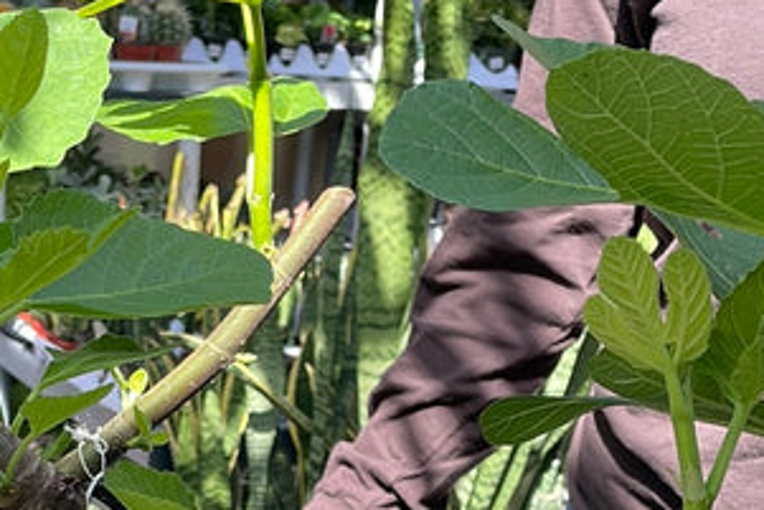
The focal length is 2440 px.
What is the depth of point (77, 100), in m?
0.883
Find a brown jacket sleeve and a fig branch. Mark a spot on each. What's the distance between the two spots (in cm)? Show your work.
Brown jacket sleeve: pixel (486, 287), depth ≈ 160.1 cm
Fig branch: pixel (224, 333), depth ≈ 97.1 cm
Difference in the image plane ≈ 20.2 cm
Depth difference = 160.1 - 97.1 = 63.0 cm
Straight-line distance = √(difference in the image plane² + depth difference²) = √(20.2² + 63.0²) = 66.2 cm
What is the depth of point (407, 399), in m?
1.616
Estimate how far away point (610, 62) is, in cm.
69.7
